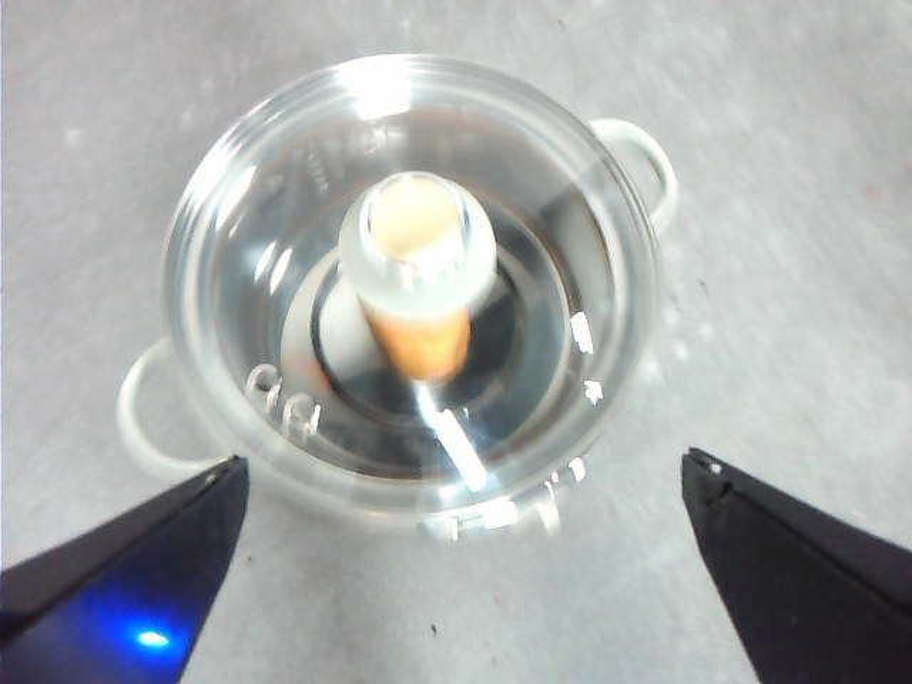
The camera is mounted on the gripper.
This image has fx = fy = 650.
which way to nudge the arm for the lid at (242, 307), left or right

Left, that's it.

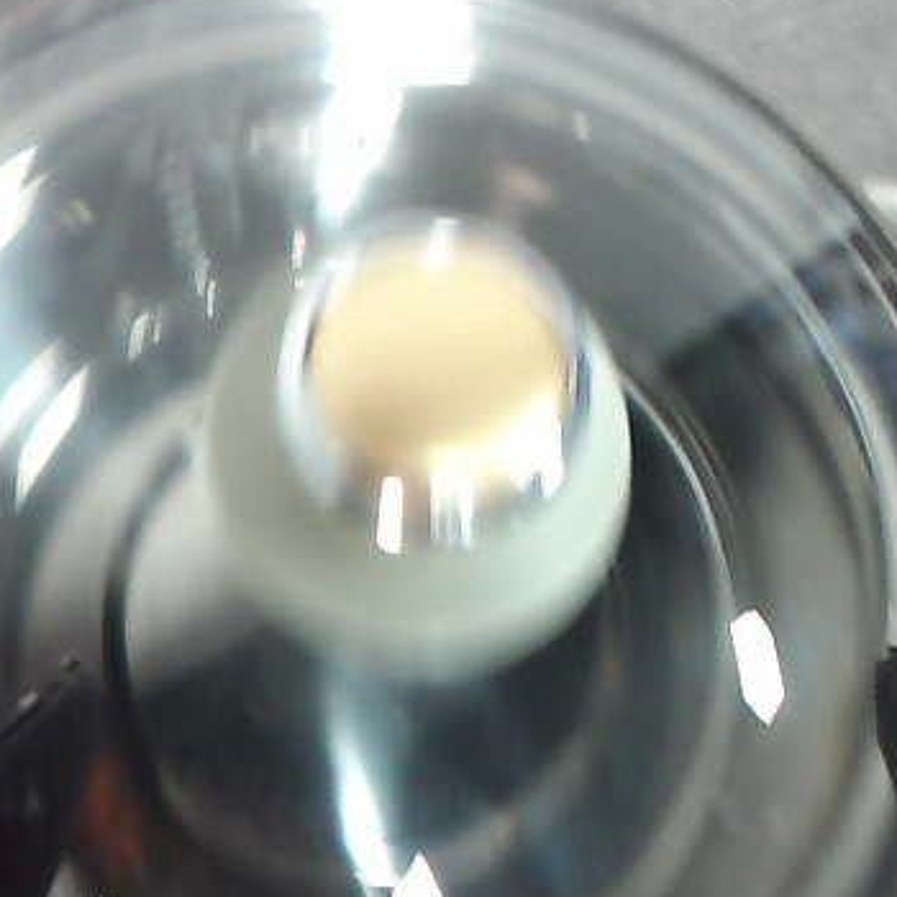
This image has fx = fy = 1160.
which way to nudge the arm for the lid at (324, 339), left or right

Left, that's it.

